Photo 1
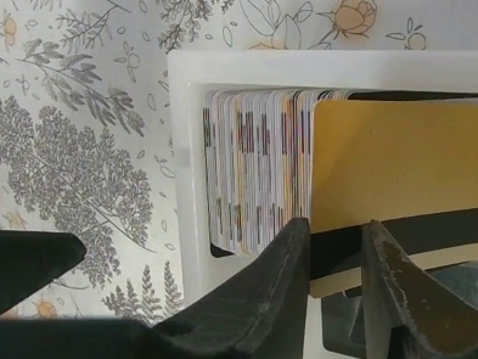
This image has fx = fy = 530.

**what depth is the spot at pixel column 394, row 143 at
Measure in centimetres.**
approx. 14.0 centimetres

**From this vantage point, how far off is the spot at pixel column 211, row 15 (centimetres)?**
approx. 25.7 centimetres

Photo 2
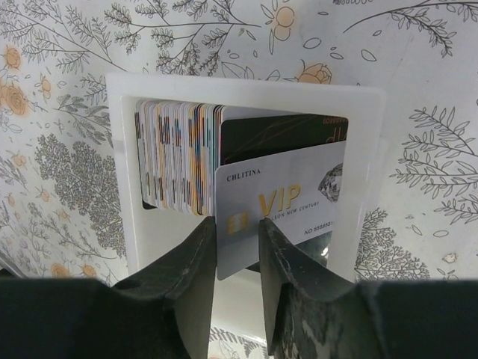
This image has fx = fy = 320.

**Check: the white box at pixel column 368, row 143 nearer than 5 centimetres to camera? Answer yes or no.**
no

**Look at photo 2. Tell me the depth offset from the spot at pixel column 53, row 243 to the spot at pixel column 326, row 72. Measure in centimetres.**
approx. -18.0 centimetres

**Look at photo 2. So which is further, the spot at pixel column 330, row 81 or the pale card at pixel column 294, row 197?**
the spot at pixel column 330, row 81

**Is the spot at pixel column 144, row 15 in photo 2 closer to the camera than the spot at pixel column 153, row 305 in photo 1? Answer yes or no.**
yes

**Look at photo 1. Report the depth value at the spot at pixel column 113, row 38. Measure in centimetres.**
approx. 30.0 centimetres

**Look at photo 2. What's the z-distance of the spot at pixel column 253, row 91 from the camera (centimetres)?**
approx. 12.1 centimetres

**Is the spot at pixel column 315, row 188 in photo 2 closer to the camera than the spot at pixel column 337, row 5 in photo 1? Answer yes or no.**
yes

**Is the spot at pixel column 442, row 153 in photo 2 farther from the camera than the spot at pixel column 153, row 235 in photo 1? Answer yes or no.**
no

